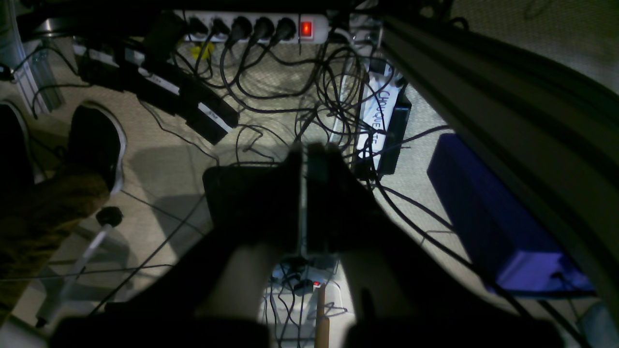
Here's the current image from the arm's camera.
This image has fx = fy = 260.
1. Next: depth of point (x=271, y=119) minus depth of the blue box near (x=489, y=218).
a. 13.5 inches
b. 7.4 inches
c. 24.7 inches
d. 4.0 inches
c
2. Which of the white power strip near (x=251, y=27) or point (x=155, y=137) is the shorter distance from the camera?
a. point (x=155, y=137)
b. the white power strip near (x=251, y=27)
b
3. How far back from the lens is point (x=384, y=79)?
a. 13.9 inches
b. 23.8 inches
b
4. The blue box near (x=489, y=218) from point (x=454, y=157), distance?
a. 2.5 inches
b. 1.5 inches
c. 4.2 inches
a
